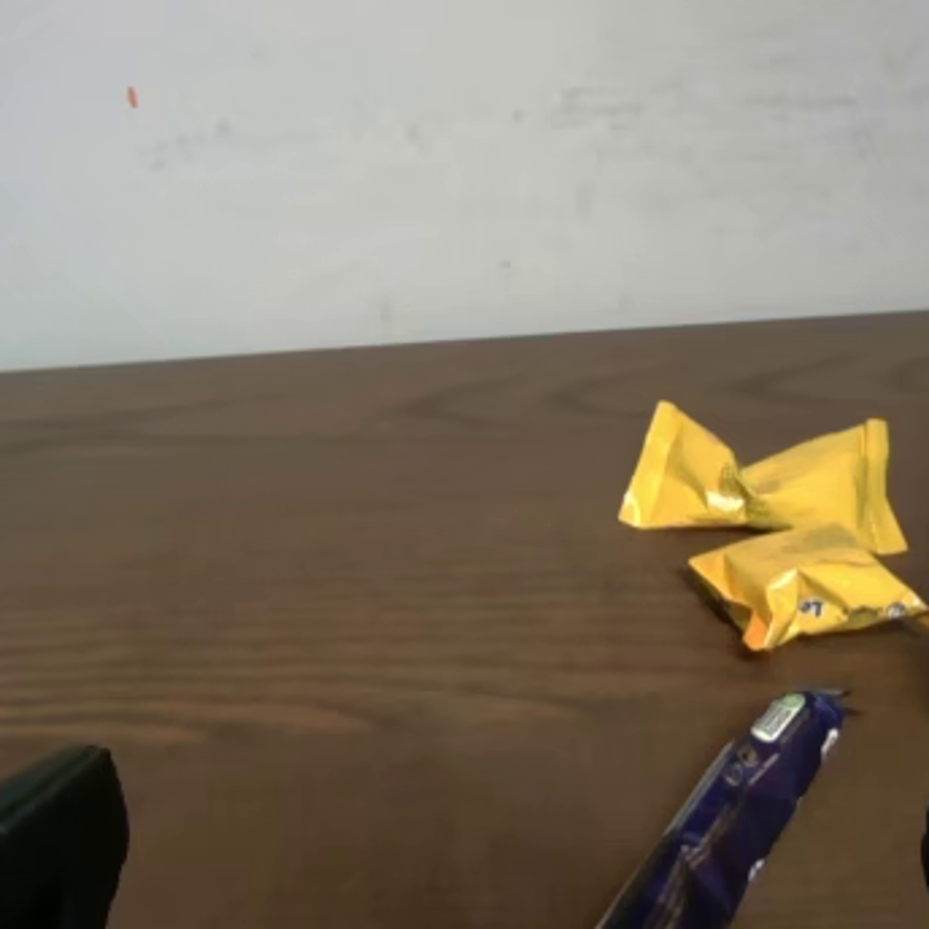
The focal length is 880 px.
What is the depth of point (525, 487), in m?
0.443
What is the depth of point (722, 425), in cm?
48.7
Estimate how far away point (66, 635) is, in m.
0.363
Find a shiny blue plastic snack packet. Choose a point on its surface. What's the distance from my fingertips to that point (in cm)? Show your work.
Where the fingertips would meet: pixel (506, 798), depth ≈ 9.5 cm
Shiny blue plastic snack packet: pixel (668, 916), depth ≈ 21.5 cm
Ahead = object depth − fingertip depth = 21.5 − 9.5 = 12.0 cm
Right of the fingertips ≈ 3.9 cm
Down from the fingertips ≈ 7.2 cm
Straight-line distance = √(ahead² + right² + down²) = √(12.0² + 3.9² + 7.2²) = 14.5 cm
